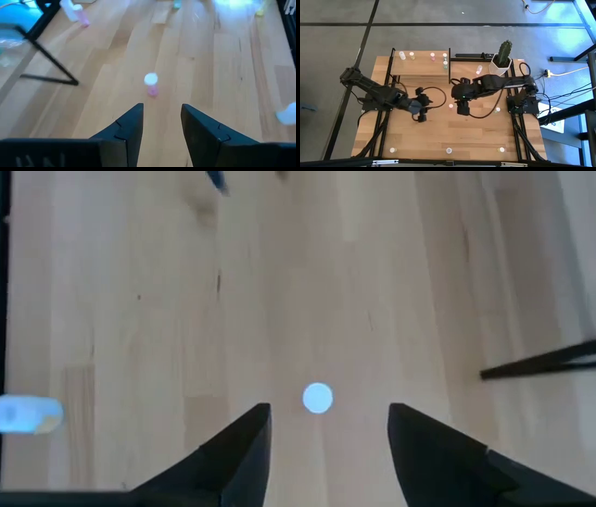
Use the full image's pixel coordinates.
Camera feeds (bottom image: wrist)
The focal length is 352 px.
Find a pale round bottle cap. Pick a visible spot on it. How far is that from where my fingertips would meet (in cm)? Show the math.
Where the fingertips would meet: pixel (326, 423), depth ≈ 10.9 cm
Pale round bottle cap: pixel (317, 397), depth ≈ 37.8 cm
Forward = object depth − fingertip depth = 37.8 − 10.9 = 26.9 cm
Right of the fingertips ≈ 1.7 cm
Down from the fingertips ≈ 1.9 cm
Total distance = √(forward² + right² + down²) = √(26.9² + 1.7² + 1.9²) = 27.0 cm
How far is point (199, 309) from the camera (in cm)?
38.9
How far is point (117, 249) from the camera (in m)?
0.40
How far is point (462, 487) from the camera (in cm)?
6.7
